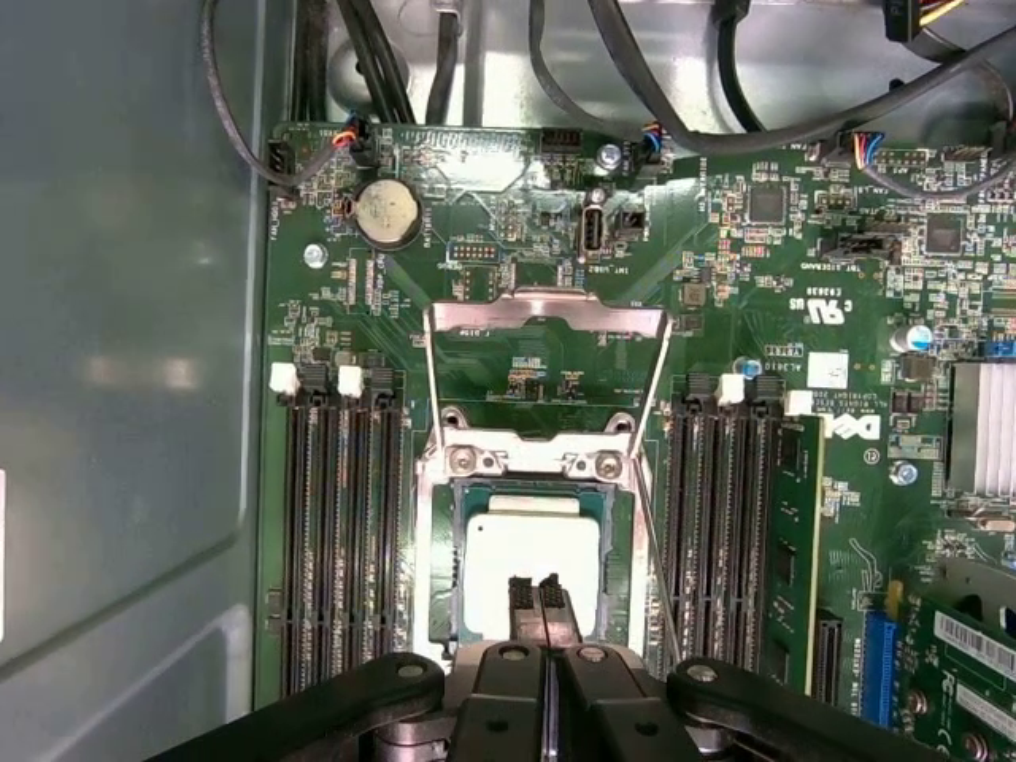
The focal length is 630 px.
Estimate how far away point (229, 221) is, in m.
0.19
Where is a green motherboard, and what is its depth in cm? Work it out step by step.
Position in the image: (819, 302)
Edges: (264, 408), (952, 447)
Size in the image = √((952 - 264)² + (447 - 408)²) = 689 px
True size ≈ 22.9 cm
Depth = focal length × true size / size in the image = 630 × 22.9 / 689 = 20.9 cm
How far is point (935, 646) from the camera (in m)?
0.18
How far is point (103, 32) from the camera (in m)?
0.13
